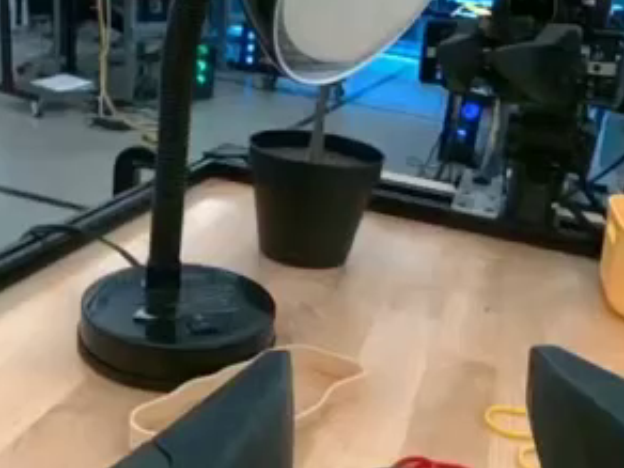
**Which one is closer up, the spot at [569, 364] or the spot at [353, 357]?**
The spot at [569, 364].

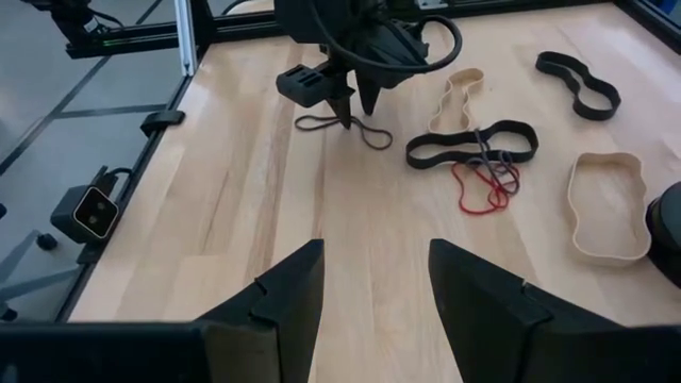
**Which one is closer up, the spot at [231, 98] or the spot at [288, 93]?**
The spot at [288, 93].

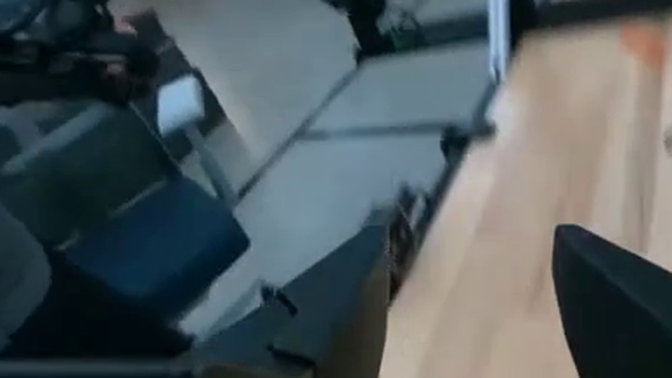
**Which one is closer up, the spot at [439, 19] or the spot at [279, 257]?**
The spot at [439, 19].

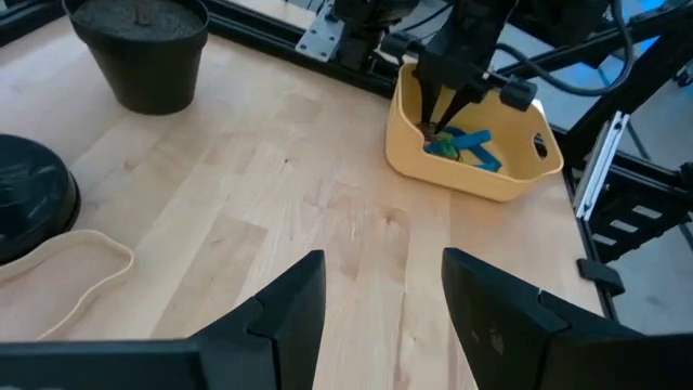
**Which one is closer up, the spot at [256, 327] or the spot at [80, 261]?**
The spot at [256, 327].

